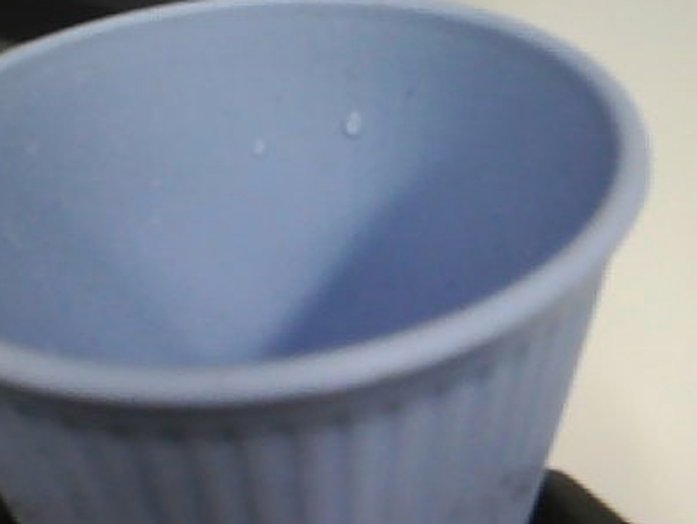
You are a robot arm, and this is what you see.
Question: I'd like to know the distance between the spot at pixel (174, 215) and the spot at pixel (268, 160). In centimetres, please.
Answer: around 1.6 centimetres

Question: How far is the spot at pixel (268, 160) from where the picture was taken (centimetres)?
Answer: around 12.6 centimetres

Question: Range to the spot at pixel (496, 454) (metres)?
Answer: around 0.073 metres

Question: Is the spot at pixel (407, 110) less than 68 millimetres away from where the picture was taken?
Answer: no

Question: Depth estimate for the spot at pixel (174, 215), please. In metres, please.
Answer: around 0.127 metres

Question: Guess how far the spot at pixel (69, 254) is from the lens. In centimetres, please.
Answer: around 11.6 centimetres

